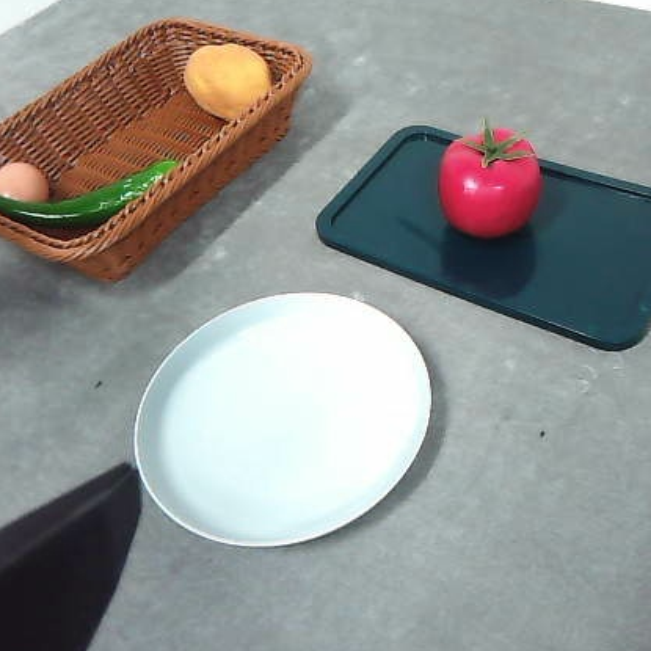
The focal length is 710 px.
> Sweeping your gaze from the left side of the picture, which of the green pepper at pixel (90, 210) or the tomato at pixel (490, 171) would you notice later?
the tomato
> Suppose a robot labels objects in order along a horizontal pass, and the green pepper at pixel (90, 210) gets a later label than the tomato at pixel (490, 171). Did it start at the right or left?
right
